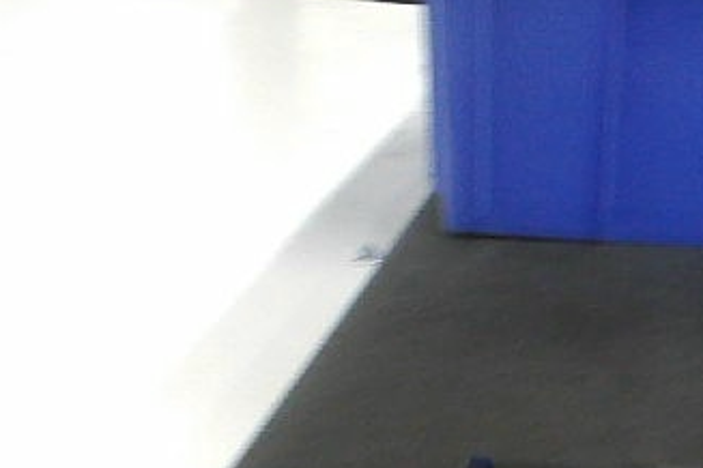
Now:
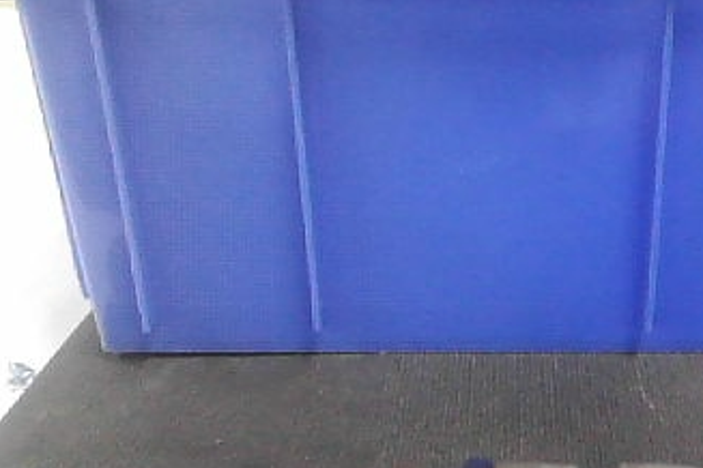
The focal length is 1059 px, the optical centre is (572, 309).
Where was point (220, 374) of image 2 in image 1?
[533, 249]
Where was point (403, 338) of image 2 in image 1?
[668, 232]
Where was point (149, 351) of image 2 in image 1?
[478, 232]
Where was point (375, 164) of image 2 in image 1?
[664, 93]
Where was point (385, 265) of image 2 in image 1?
[662, 173]
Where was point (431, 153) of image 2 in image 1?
out of view
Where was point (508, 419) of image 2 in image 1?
out of view
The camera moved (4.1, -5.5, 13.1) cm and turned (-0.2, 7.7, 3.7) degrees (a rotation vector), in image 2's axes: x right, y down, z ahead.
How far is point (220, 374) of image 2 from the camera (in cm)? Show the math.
Match in image 1: (533, 249)
Lens distortion: small
With the camera's turn undone = (533, 249) rotated by (0.2, -7.7, -3.7) degrees = (385, 252)
Shift in x = 385 - 220 = 165 px
Pixels from centre = 385 - 572 = -187 px
Depth = (focal length · move right - pixels from centre · move ahead) / shift = (1059 · 4.1 - (-187) · 13.1) / 165 = (4341.9 - (-2449.7)) / 165 = 6791.6 / 165 = 41.2 cm
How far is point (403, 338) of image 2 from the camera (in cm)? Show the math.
Match in image 1: (668, 232)
Lens distortion: small
With the camera's turn undone = (668, 232) rotated by (0.2, -7.7, -3.7) degrees = (520, 227)
Shift in x = 520 - 403 = 117 px
Pixels from centre = 520 - 572 = -52 px
Depth = (focal length · move right - pixels from centre · move ahead) / shift = (1059 · 4.1 - (-52) · 13.1) / 117 = (4341.9 - (-681.2)) / 117 = 5023.1 / 117 = 42.9 cm
